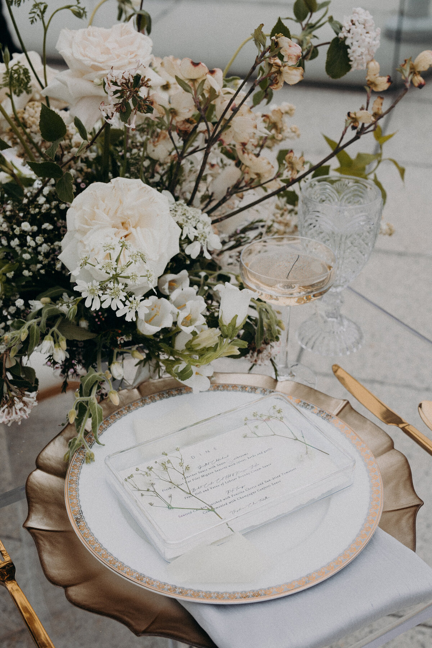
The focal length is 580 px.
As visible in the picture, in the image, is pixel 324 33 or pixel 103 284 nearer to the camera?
pixel 103 284

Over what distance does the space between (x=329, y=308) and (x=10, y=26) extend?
3491 mm

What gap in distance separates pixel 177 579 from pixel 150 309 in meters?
0.28

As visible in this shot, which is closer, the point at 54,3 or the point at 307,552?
the point at 307,552

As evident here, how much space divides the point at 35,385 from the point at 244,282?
26 cm

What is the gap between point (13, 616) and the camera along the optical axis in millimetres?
562

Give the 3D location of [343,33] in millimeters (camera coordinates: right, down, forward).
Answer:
(152, -346, 692)

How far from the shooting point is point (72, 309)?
55 cm

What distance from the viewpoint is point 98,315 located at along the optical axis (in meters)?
0.65

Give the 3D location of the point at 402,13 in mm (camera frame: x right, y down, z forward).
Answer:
(1025, -1704, 3195)

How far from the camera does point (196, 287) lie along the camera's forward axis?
645 mm

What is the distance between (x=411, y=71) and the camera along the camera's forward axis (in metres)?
0.68

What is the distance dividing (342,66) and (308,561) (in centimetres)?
58

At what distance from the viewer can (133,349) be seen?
0.62 metres

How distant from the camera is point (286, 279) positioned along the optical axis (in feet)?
2.23

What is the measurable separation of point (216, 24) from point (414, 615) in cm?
352

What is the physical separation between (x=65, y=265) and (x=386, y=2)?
3.28 meters

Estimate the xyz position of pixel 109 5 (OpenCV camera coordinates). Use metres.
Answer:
(-0.64, -1.93, 3.52)

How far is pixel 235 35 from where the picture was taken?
338cm

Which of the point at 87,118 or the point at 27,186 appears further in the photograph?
the point at 27,186

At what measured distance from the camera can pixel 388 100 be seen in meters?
3.28

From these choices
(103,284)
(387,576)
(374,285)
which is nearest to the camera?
(387,576)

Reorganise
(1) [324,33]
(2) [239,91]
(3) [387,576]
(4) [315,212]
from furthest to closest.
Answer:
(1) [324,33] → (4) [315,212] → (2) [239,91] → (3) [387,576]
